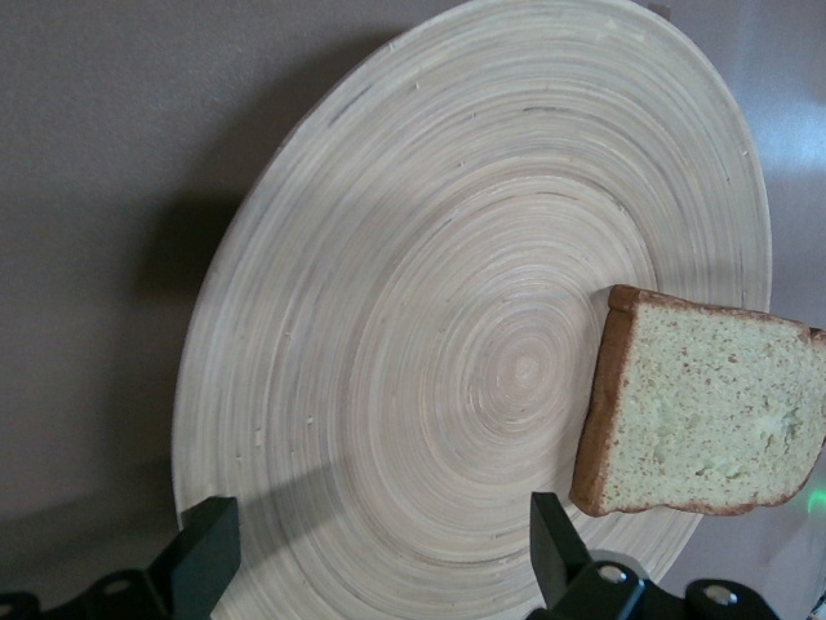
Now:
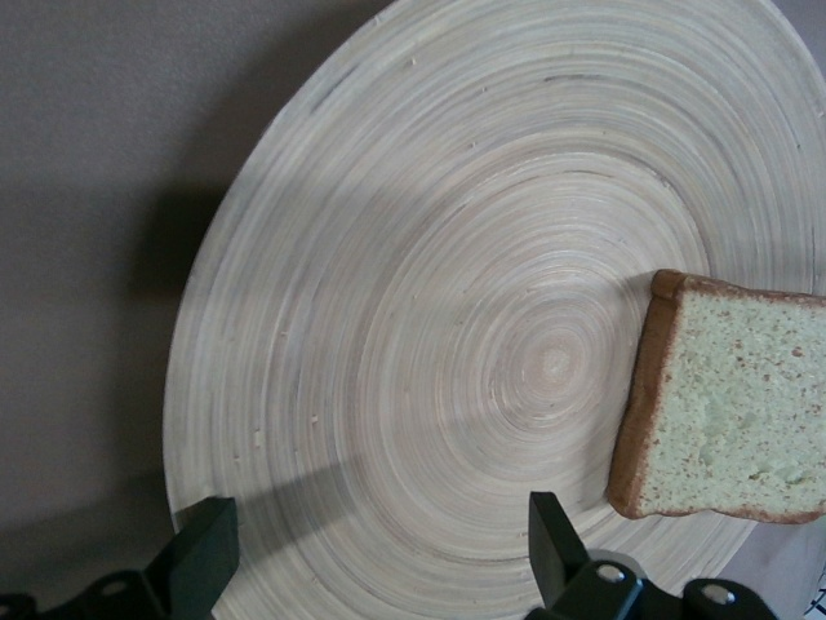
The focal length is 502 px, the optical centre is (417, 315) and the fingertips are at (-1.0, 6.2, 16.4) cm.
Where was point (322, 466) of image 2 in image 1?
[315, 467]
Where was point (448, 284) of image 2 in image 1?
[433, 293]
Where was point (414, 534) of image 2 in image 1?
[397, 536]
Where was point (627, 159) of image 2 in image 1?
[589, 184]
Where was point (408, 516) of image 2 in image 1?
[391, 518]
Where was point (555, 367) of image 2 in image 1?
[526, 374]
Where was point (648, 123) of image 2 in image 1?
[607, 153]
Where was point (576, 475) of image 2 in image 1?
[544, 478]
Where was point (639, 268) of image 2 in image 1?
[598, 282]
